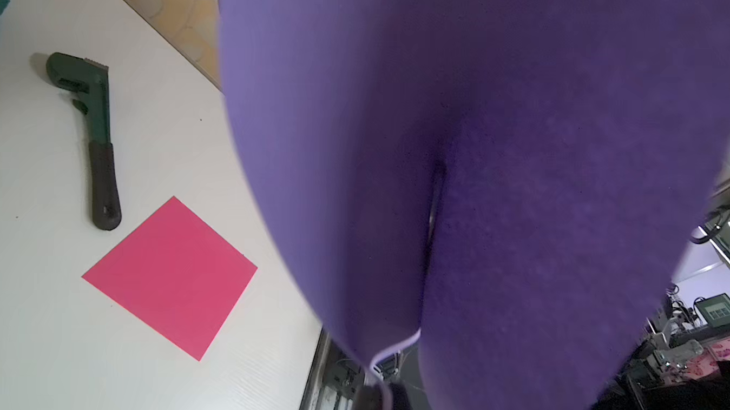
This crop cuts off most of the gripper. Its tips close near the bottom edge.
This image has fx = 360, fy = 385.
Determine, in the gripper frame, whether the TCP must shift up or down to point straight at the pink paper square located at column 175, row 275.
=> down
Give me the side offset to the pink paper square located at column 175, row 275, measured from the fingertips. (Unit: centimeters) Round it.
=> left by 25
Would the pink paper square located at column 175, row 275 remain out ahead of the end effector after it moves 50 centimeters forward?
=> Nope.
